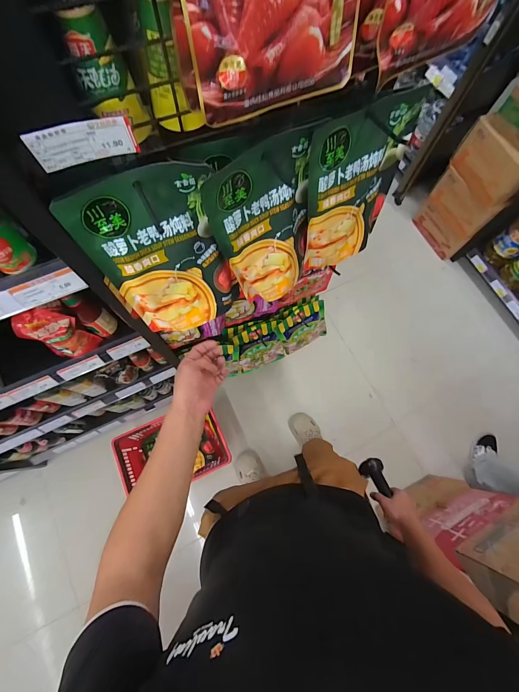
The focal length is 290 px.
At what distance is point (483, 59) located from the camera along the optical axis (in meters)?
1.120

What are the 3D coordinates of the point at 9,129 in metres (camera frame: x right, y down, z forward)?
(-0.214, -0.185, 0.251)

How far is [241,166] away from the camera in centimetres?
34.5

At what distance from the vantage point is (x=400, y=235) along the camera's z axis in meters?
1.901

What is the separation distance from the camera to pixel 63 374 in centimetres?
67.8

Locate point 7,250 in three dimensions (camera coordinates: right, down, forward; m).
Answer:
(-0.317, -0.121, 0.369)

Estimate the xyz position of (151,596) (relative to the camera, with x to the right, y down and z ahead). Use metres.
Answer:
(-0.131, 0.302, 0.355)

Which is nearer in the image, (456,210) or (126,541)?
(126,541)

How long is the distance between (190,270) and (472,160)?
1.584m

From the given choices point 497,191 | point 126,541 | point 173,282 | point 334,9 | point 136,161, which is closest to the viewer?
point 334,9

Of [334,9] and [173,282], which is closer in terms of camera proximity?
[334,9]

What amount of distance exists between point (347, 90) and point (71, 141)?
30.3 cm

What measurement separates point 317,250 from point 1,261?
467 millimetres

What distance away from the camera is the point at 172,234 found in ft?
1.308

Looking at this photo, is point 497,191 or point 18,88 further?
point 497,191

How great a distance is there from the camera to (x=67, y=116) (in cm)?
27.0

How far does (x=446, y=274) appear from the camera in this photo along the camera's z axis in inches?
71.23

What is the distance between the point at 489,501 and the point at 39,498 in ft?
5.846

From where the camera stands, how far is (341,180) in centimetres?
43.4

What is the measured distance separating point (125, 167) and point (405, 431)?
5.035ft

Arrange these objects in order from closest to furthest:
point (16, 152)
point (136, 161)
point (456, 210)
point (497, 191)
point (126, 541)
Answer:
point (16, 152), point (136, 161), point (126, 541), point (497, 191), point (456, 210)

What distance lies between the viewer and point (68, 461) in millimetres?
1343

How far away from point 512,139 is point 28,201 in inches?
67.20
